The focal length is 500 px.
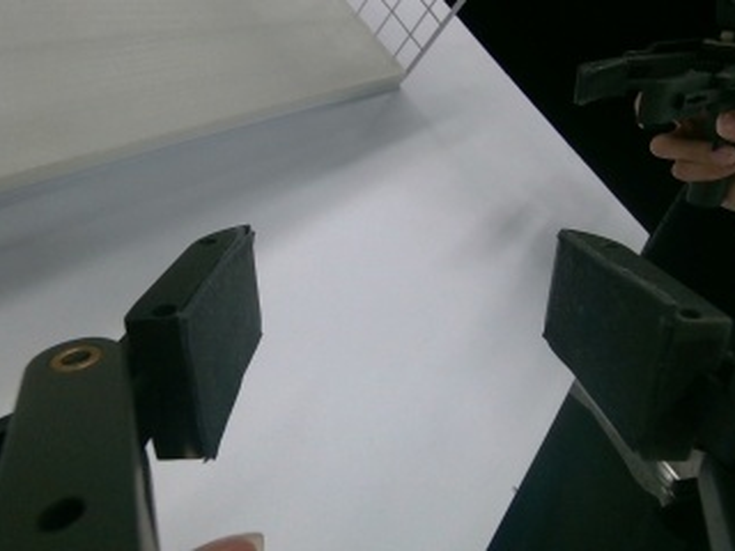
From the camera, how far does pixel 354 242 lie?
1.031ft

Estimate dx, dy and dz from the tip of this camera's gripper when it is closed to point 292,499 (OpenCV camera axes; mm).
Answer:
(-44, 91, 103)

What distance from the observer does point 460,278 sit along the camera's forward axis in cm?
35.1

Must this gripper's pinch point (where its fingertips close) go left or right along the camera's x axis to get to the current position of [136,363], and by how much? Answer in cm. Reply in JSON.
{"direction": "left", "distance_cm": 4.7}

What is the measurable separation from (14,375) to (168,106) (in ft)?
0.512

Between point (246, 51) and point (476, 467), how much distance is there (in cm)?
29.6

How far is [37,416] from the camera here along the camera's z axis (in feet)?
0.199

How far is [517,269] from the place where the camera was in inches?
15.55

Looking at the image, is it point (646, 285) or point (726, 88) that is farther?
point (726, 88)

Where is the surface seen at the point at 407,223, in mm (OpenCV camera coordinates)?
(28, -36, 351)

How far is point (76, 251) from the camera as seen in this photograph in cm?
21.9

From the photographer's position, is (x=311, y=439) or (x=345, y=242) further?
(x=345, y=242)

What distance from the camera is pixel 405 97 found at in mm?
436

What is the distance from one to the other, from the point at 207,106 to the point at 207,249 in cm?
21.7

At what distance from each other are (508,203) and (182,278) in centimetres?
39.3

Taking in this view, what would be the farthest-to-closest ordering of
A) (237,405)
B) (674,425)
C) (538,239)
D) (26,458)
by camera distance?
1. (538,239)
2. (237,405)
3. (674,425)
4. (26,458)

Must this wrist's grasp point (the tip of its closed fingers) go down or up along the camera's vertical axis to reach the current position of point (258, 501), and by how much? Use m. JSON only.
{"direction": "down", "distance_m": 0.088}

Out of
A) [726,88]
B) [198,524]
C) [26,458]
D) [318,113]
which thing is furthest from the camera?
[318,113]

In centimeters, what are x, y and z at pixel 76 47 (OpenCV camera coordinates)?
(-15.0, -11.8, 25.5)

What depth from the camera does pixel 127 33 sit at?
0.914ft

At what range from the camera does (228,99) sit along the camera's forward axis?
29.6 cm

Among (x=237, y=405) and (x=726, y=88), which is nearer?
(x=237, y=405)

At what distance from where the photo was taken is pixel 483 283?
362 millimetres

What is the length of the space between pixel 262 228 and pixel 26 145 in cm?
11.5

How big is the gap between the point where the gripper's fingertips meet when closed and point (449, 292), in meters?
0.230

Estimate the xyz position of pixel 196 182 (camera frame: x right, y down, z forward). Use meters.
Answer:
(-0.093, -0.051, 0.272)

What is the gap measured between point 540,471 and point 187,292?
28.9 centimetres
